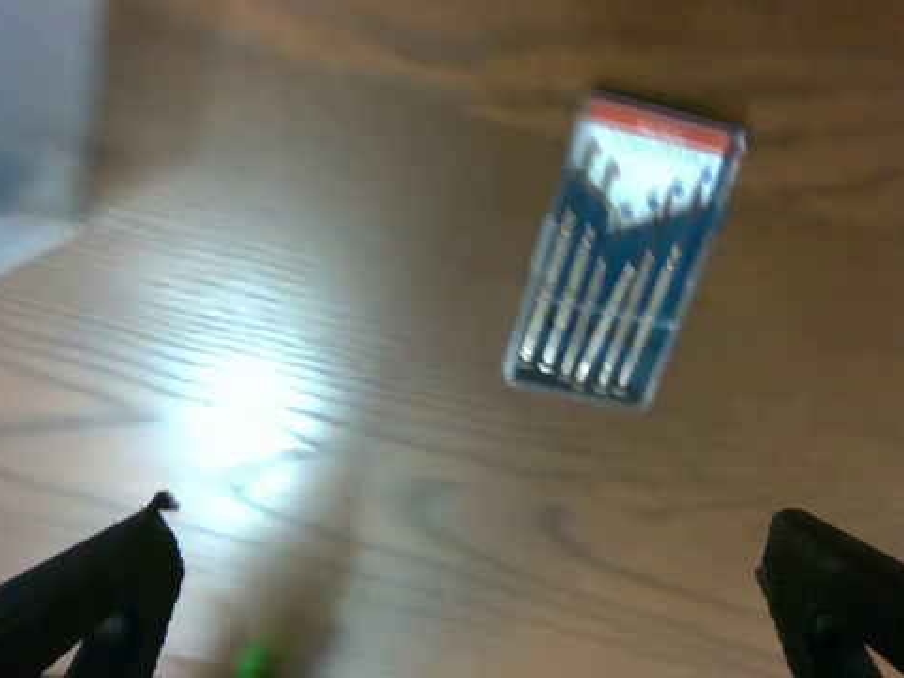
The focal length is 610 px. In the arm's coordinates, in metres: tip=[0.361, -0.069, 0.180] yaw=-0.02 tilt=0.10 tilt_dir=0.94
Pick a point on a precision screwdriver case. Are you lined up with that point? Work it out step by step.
Precision screwdriver case: pixel (635, 215)
Going straight down, the gripper lands at: (443, 265)
Gap right in the image ~ 0.085 m
Gap up in the image ~ 0.024 m
Image right, in the arm's axes = (cos(yaw), sin(yaw)) = (cos(-0.02), sin(-0.02)) = (1.000, -0.020)
Image up, in the arm's axes = (-sin(yaw), cos(yaw)) = (0.020, 1.000)
Move = gap right * image right + gap up * image up = 0.085 * (1.000, -0.020) + 0.024 * (0.020, 1.000) = (0.085, 0.022) m
New position = tip + move = (0.361, -0.069) + (0.085, 0.022) = (0.446, -0.047) m
Length of the move = sqrt(0.085**2 + 0.022**2) = 0.088 m
Lined up (within 0.02 m)? 0.088 >= 0.02, so no
